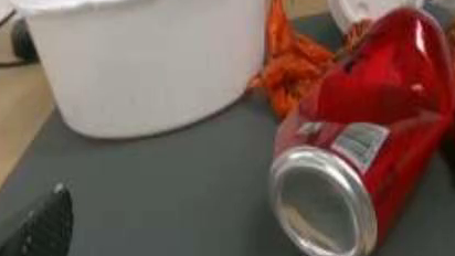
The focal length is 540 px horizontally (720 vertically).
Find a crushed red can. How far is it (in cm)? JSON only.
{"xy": [358, 140], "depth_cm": 25.4}
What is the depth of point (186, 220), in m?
0.330
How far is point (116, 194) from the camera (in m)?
0.369
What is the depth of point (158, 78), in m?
0.410
